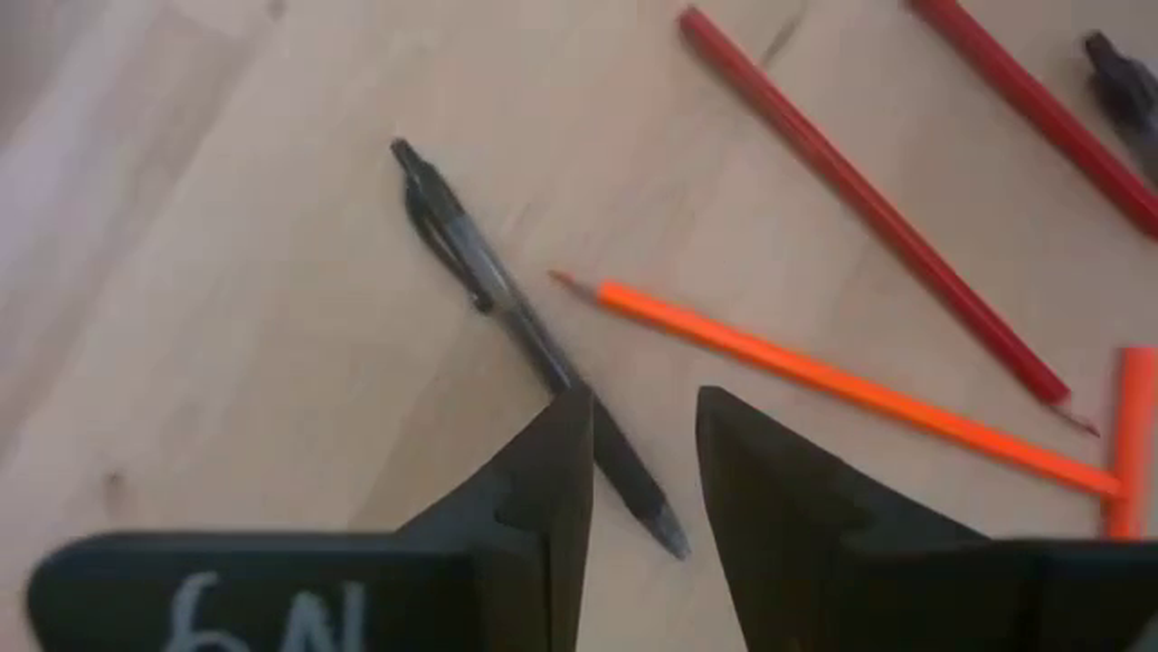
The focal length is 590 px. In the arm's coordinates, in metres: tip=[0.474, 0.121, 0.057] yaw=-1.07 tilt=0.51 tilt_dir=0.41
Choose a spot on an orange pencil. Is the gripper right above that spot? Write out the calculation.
Orange pencil: pixel (612, 296)
Spot straight below the gripper: (607, 419)
Offset right in the picture ≈ 0.002 m
Offset up in the picture ≈ 0.035 m
Picture right, in the arm's axes = (cos(yaw), sin(yaw)) = (cos(-1.07), sin(-1.07)) = (0.480, -0.877)
Picture up, in the arm's axes = (-sin(yaw), cos(yaw)) = (0.877, 0.480)
Move = offset right × picture right + offset up × picture up = 0.002 × (0.480, -0.877) + 0.035 × (0.877, 0.480) = (0.032, 0.015) m
Goal = tip + move = (0.474, 0.121) + (0.032, 0.015) = (0.506, 0.136) m
Length of the move = √(0.032² + 0.015²) = 0.035 m
Lined up (within 0.02 m)? 0.035 ≥ 0.02, so no
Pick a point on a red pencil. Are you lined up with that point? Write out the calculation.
Red pencil: pixel (710, 42)
Spot straight below the gripper: (607, 419)
Offset right in the picture ≈ 0.031 m
Offset up in the picture ≈ 0.112 m
Picture right, in the arm's axes = (cos(yaw), sin(yaw)) = (cos(-1.07), sin(-1.07)) = (0.480, -0.877)
Picture up, in the arm's axes = (-sin(yaw), cos(yaw)) = (0.877, 0.480)
Move = offset right × picture right + offset up × picture up = 0.031 × (0.480, -0.877) + 0.112 × (0.877, 0.480) = (0.113, 0.027) m
Goal = tip + move = (0.474, 0.121) + (0.113, 0.027) = (0.587, 0.148) m
Length of the move = √(0.113² + 0.027²) = 0.116 m
Lined up (within 0.02 m)? 0.116 ≥ 0.02, so no
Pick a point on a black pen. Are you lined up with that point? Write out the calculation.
Black pen: pixel (440, 218)
Spot straight below the gripper: (607, 419)
Offset right in the picture ≈ -0.047 m
Offset up in the picture ≈ 0.056 m
Picture right, in the arm's axes = (cos(yaw), sin(yaw)) = (cos(-1.07), sin(-1.07)) = (0.480, -0.877)
Picture up, in the arm's axes = (-sin(yaw), cos(yaw)) = (0.877, 0.480)
Move = offset right × picture right + offset up × picture up = -0.047 × (0.480, -0.877) + 0.056 × (0.877, 0.480) = (0.027, 0.068) m
Goal = tip + move = (0.474, 0.121) + (0.027, 0.068) = (0.501, 0.189) m
Length of the move = √(0.027² + 0.068²) = 0.073 m
Lined up (within 0.02 m)? 0.073 ≥ 0.02, so no
